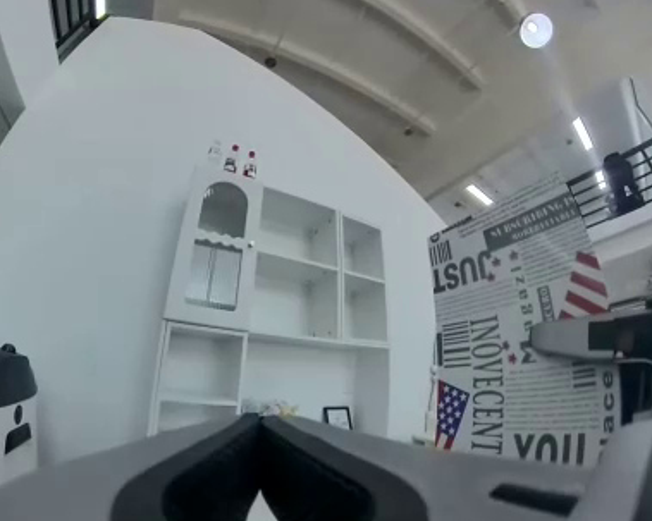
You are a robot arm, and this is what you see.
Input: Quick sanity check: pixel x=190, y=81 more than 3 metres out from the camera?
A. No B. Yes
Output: A.
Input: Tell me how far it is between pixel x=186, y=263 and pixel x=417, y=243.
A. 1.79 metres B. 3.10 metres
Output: A.
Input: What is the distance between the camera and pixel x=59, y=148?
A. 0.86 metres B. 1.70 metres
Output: A.
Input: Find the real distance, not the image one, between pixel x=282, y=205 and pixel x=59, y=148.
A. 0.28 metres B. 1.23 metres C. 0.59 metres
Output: B.
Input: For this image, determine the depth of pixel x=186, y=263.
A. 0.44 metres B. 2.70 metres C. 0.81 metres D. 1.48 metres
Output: C.
